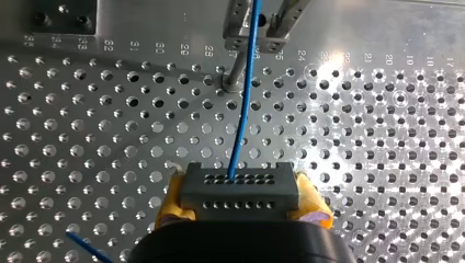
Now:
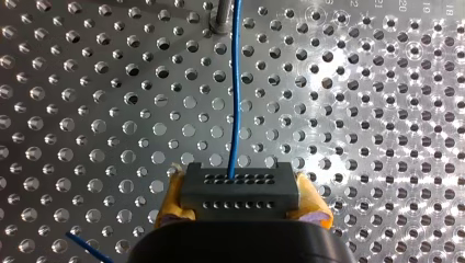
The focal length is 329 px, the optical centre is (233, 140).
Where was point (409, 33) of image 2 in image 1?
[396, 83]
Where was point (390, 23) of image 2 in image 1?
[379, 75]
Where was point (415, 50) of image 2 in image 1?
[400, 98]
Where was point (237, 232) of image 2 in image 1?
on the gripper
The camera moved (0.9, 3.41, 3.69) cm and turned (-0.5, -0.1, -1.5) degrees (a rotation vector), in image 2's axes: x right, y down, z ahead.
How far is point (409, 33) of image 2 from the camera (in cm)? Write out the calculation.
Same point in image 1: (396, 83)
Lens distortion: small
Corrected for the turn = (396, 83) rotated by (0.5, 0.1, 1.5) degrees = (398, 84)
Shift in y = 84 - 33 = 51 px
Pixels from centre = 84 - 140 = -56 px
Depth = (focal length × move down - pixels from centre × move ahead) / shift = (329 × 3.41 - (-56) × 3.69) / 51 = (1121.89 - (-206.64)) / 51 = 1328.53 / 51 = 26.0 cm
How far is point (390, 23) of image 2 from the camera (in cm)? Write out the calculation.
Same point in image 1: (379, 75)
Lens distortion: small
Corrected for the turn = (379, 75) rotated by (0.5, 0.1, 1.5) degrees = (382, 76)
Shift in y = 76 - 23 = 53 px
Pixels from centre = 76 - 140 = -64 px
Depth = (focal length × move down - pixels from centre × move ahead) / shift = (329 × 3.41 - (-64) × 3.69) / 53 = (1121.89 - (-236.16)) / 53 = 1358.05 / 53 = 25.6 cm
